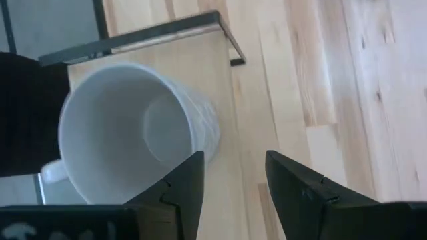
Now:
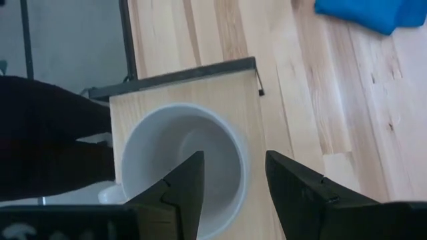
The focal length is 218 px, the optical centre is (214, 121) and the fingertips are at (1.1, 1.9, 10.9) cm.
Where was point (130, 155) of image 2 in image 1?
[71, 124]
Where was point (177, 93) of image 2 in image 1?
[139, 59]
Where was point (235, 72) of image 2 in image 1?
[202, 32]
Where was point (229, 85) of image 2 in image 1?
[196, 49]
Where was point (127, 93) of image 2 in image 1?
[88, 60]
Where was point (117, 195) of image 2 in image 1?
[60, 170]
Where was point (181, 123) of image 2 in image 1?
[135, 89]
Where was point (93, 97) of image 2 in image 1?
[47, 64]
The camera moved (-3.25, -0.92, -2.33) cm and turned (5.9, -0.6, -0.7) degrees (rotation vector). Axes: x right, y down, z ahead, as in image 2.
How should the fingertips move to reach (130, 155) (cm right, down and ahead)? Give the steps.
Same point in image 1: (71, 124)
Lens distortion: small
Corrected for the turn = (71, 124) rotated by (-5.9, 0.6, 0.7) degrees = (73, 145)
Disparity in x = 73 - 130 = -57 px
Pixels from centre = 73 - 214 = -141 px
Depth = (focal length * move right - pixels from centre * move ahead) / disparity = (218 * (-3.25) - (-141) * (-2.33)) / (-57) = (-708.5 - 328.53) / (-57) = -1037.03 / (-57) = 18.2 cm
Right of the camera = (x - centre x) * depth / focal length = (130 - 214) * 18.2 / 218 = -7.0 cm
Down from the camera = (y - centre y) * depth / focal length = (155 - 121) * 18.2 / 218 = 2.8 cm
From the fingertips = (right, down, depth) - fingertips = (-7.0, 2.8, 18.2) - (1.1, 1.9, 10.9) = (-8.1, 0.9, 7.3) cm
Between the fingers? no
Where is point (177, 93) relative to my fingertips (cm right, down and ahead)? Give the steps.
Same point in image 1: (139, 59)
Lens distortion: small
Corrected for the turn = (139, 59) rotated by (-5.9, 0.6, 0.7) degrees = (144, 82)
Disparity in x = 144 - 177 = -33 px
Pixels from centre = 144 - 214 = -70 px
Depth = (focal length * move right - pixels from centre * move ahead) / disparity = (218 * (-3.25) - (-70) * (-2.33)) / (-33) = (-708.5 - 163.1) / (-33) = -871.6 / (-33) = 26.4 cm
Right of the camera = (x - centre x) * depth / focal length = (177 - 214) * 26.4 / 218 = -4.5 cm
Down from the camera = (y - centre y) * depth / focal length = (93 - 121) * 26.4 / 218 = -3.4 cm
From the fingertips = (right, down, depth) - fingertips = (-4.5, -3.4, 26.4) - (1.1, 1.9, 10.9) = (-5.6, -5.3, 15.5) cm
Between the fingers? no
